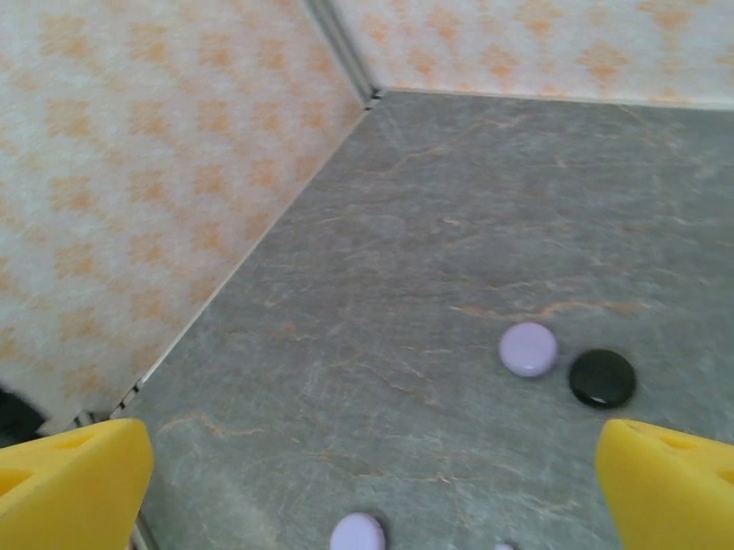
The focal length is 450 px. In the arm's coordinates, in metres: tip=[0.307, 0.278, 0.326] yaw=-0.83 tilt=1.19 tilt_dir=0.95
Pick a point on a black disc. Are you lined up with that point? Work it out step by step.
Black disc: at (602, 380)
Where the gripper would land if lowered vertically: below the picture
Error right in the picture ~ 0.053 m
Error up in the picture ~ 0.122 m
Picture right, in the arm's axes = (cos(yaw), sin(yaw)) = (cos(-0.83), sin(-0.83)) = (0.675, -0.738)
Picture up, in the arm's axes = (-sin(yaw), cos(yaw)) = (0.738, 0.675)
Move = error right * picture right + error up * picture up = 0.053 * (0.675, -0.738) + 0.122 * (0.738, 0.675) = (0.126, 0.043) m
New position = tip + move = (0.307, 0.278) + (0.126, 0.043) = (0.433, 0.321) m
Distance to move = sqrt(0.126**2 + 0.043**2) = 0.133 m
Lined up (within 0.02 m)? 0.133 >= 0.02, so no
